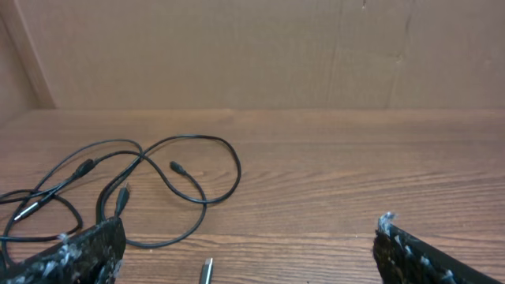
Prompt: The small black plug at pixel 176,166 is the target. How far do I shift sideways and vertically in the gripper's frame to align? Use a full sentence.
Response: Aligning the claw with the small black plug at pixel 176,166 in the gripper's own frame takes 12.1 centimeters left and 13.9 centimeters down.

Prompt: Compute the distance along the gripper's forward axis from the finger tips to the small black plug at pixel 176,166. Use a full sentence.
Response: The along-axis distance from the fingertips to the small black plug at pixel 176,166 works out to 27.4 centimeters.

